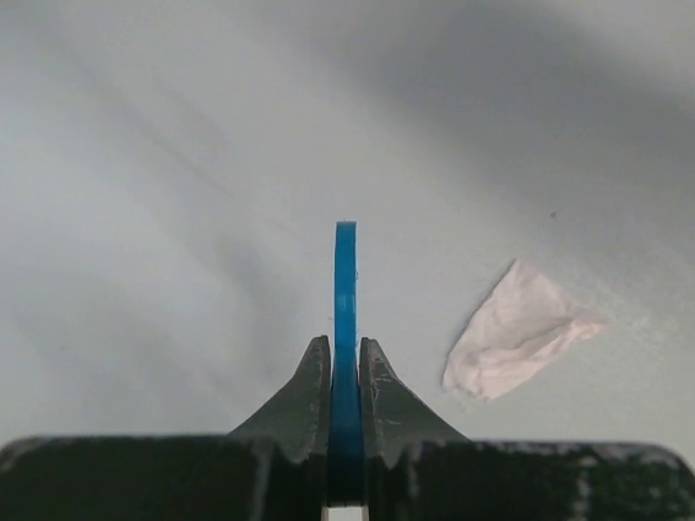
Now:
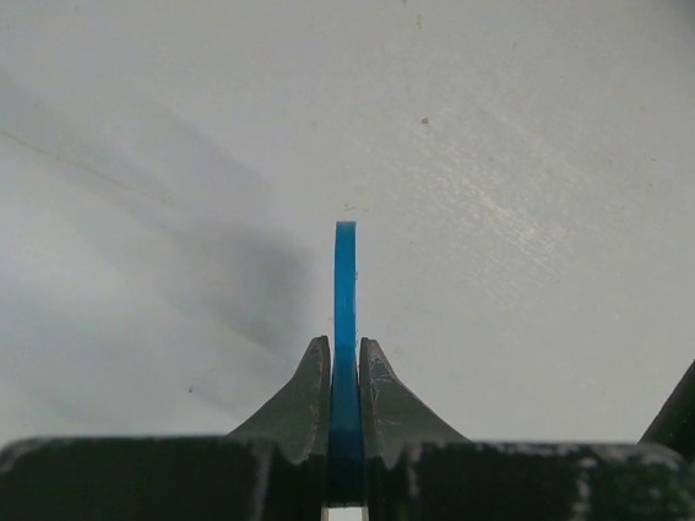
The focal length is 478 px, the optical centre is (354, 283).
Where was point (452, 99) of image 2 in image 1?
[576, 198]
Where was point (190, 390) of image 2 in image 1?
hidden
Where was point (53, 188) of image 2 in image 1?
[250, 239]
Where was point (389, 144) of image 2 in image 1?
[516, 230]
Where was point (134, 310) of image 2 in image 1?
[292, 340]
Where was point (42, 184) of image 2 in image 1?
[243, 236]
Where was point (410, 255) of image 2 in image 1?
[525, 326]
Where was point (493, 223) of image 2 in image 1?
[605, 307]
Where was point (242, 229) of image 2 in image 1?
[386, 287]
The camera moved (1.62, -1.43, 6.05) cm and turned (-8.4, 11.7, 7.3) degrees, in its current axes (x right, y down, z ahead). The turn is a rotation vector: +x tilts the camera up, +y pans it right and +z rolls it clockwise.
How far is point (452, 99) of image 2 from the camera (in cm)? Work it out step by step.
Same point in image 1: (576, 198)
Lens distortion: small
Corrected for the turn = (576, 198) rotated by (8.4, -11.7, -7.3) degrees = (456, 111)
Parallax in y = 111 − 99 = 12 px
Pixels from centre = 111 − 283 = -172 px
Depth = (focal length × move down − pixels from centre × move ahead) / parallax = (478 × (-1.43) − (-172) × 6.05) / 12 = (-683.54 − (-1040.6)) / 12 = 357.06 / 12 = 29.8 cm
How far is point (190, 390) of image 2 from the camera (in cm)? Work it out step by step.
Same point in image 1: hidden, so can't triangulate
Estimated depth ≈ 28.7 cm
